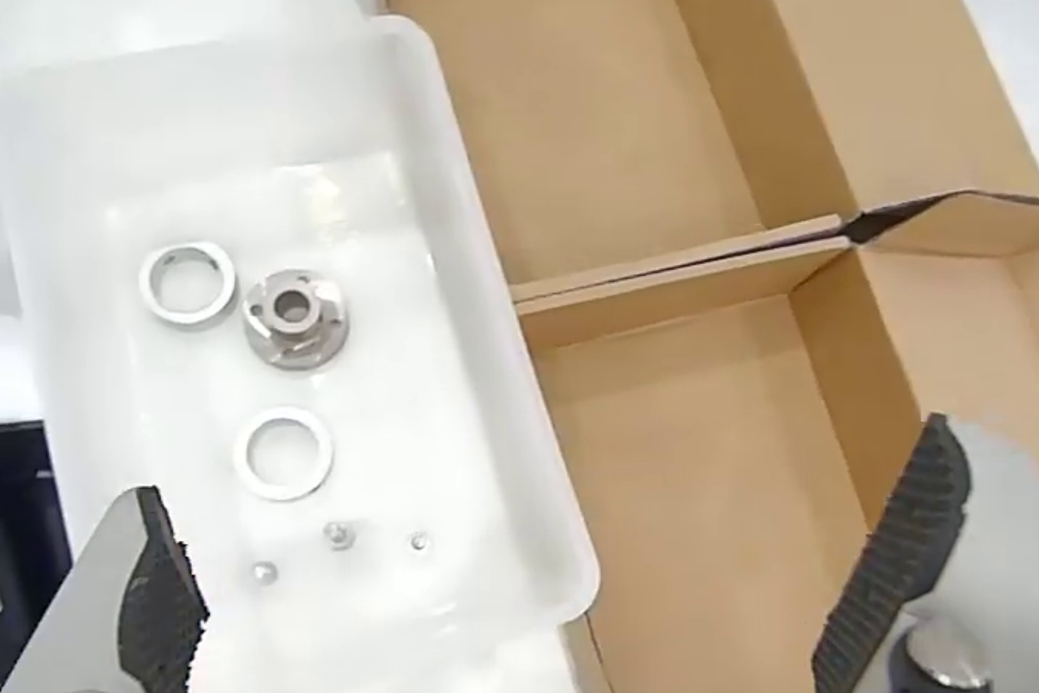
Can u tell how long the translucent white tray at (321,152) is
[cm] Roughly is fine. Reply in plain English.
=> The physical length of the translucent white tray at (321,152) comes to roughly 32 cm.
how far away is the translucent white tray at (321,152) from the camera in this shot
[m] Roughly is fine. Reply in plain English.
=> The distance between the lens and the translucent white tray at (321,152) is 0.43 m.
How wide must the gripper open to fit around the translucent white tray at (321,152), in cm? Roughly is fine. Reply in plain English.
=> The width of the translucent white tray at (321,152) is 20 cm.
